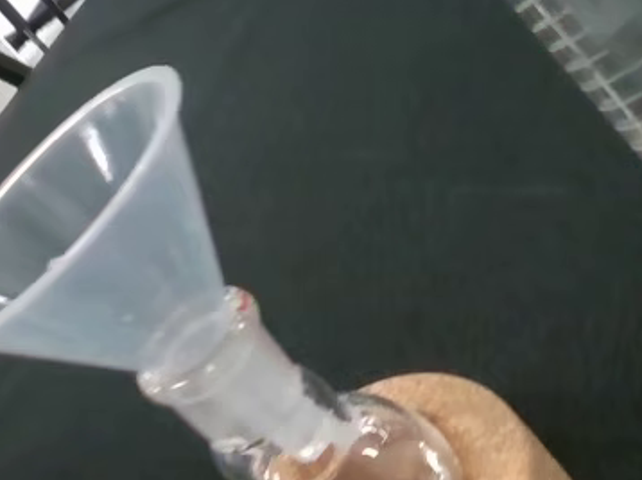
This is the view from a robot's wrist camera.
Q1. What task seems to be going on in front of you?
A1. Placing a funnel in a flask

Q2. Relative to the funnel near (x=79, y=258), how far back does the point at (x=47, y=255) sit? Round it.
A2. 5 cm.

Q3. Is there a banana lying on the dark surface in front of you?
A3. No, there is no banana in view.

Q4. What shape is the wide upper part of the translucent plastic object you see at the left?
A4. A cone

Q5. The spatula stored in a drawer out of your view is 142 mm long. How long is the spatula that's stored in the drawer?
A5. The spatula is 142 mm long.

